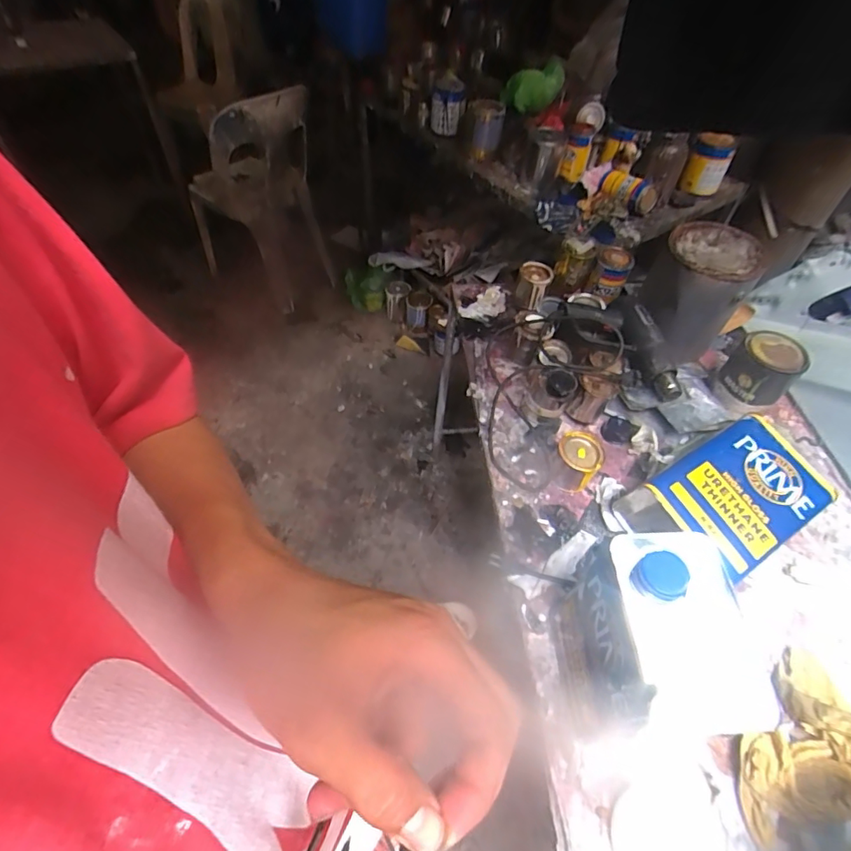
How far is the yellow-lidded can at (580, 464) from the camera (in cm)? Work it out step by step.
Edge pixels: (580, 430), (580, 491)
Physical size ~ 9.9 cm
Size in the image = 491 - 430 = 61 px
Focal length ~ 480 px
Depth = focal length * physical size / size in the image = 480 * 9.9 / 61 = 77.9 cm
